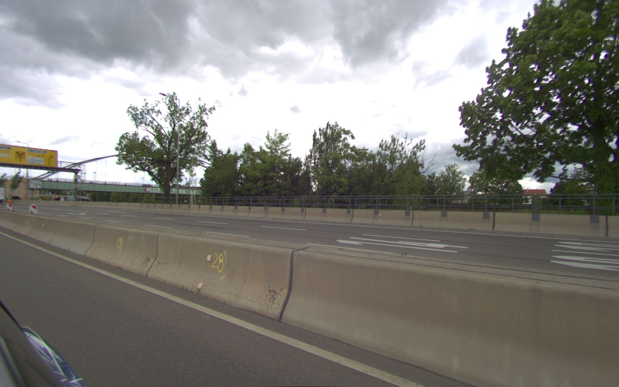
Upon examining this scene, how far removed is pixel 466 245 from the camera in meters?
9.89

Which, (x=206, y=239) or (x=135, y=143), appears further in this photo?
(x=135, y=143)

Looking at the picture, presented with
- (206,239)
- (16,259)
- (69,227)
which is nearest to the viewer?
(16,259)

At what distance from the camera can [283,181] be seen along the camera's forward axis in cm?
2972

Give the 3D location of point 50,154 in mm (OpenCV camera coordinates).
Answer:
(-38314, -5534, 48412)

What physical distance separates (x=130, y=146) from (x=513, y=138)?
43.1m

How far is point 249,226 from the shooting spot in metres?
17.1

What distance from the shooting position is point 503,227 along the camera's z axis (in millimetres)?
13217

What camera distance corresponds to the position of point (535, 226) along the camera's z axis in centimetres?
1257

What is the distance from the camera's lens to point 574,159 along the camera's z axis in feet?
61.3

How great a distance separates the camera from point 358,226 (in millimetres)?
16630

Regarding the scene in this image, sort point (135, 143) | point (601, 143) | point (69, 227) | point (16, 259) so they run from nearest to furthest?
1. point (16, 259)
2. point (69, 227)
3. point (601, 143)
4. point (135, 143)

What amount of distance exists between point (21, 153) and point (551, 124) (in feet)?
200

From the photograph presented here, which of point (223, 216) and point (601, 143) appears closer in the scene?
point (601, 143)

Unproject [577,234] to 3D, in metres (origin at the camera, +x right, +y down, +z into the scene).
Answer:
(9.87, 1.48, 11.64)

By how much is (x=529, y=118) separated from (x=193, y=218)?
73.0 feet

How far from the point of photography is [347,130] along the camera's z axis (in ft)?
78.2

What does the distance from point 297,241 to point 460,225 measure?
784 cm

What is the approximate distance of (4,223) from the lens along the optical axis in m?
17.2

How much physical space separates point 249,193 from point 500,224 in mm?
22070

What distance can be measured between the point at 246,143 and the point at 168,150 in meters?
18.7

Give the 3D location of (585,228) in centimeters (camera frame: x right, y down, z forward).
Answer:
(1016, 127, 1162)

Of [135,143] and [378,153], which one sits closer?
[378,153]
